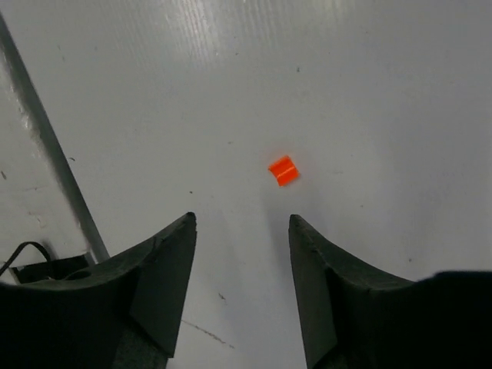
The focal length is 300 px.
(1) Forward distance along the approach axis, fingertips to the translucent orange-red lego? Roughly is fine.
Solution: 0.06m.
(2) teleop check: sideways distance from claw to the translucent orange-red lego? Roughly is fine.
Solution: 0.03m to the right.
